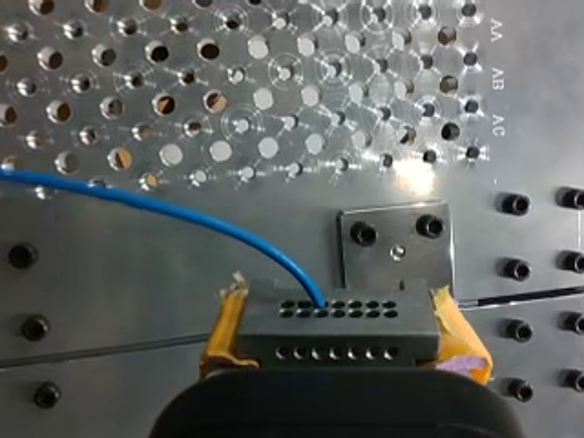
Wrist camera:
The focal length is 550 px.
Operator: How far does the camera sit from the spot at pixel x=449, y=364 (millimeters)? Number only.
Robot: 110
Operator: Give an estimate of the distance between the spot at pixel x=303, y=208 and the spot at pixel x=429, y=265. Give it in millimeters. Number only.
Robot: 62
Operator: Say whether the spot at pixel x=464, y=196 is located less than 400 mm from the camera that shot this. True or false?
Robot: true
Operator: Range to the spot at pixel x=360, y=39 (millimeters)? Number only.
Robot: 231
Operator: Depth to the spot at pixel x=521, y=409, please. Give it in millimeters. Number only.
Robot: 261
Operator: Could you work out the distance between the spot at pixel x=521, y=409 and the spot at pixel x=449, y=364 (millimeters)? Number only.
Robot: 182
